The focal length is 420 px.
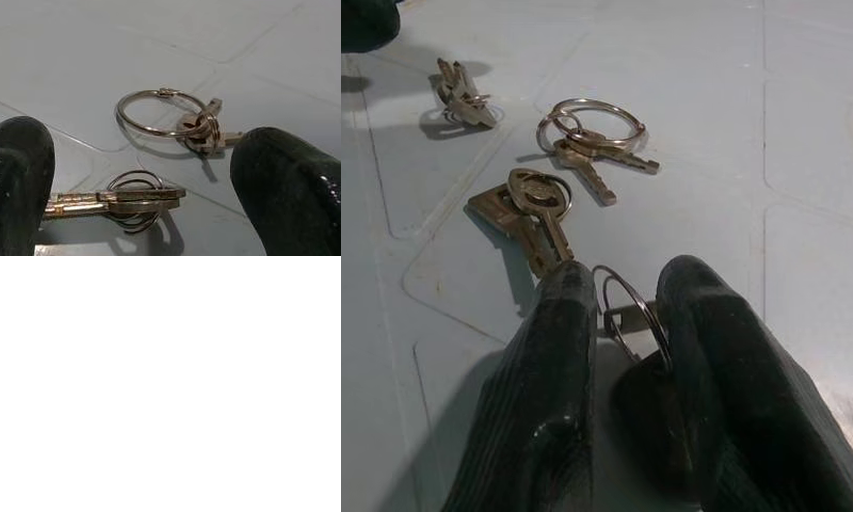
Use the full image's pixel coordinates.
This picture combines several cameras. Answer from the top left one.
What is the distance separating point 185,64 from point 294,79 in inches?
2.50

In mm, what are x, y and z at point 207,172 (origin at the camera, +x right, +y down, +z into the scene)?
(14, 17, 170)

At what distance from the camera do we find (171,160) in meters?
0.17

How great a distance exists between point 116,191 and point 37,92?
71 mm

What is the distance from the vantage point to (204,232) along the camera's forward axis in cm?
14.6

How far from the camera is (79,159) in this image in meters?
0.16

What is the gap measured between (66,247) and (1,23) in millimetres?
156

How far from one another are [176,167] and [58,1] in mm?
163

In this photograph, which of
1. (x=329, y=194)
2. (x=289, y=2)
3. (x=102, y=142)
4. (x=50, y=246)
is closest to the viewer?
(x=329, y=194)

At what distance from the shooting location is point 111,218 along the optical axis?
0.14 meters

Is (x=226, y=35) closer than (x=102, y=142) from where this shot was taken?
No

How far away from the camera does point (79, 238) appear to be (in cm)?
13.2

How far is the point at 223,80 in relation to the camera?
0.23 metres

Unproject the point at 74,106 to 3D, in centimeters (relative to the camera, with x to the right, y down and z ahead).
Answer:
(-4.3, -0.9, 18.3)

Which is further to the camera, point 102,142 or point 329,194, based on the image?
point 102,142

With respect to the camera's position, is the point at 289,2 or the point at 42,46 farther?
the point at 289,2

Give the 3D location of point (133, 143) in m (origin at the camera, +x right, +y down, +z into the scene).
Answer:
(-0.015, 0.006, 0.173)

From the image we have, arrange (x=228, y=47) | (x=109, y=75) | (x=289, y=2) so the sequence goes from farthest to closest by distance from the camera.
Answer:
1. (x=289, y=2)
2. (x=228, y=47)
3. (x=109, y=75)

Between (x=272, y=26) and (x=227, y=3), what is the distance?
0.144 ft

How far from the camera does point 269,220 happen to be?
0.09m

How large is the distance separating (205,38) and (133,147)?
0.12 metres

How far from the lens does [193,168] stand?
0.17 m

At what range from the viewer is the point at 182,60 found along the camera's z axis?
0.788ft
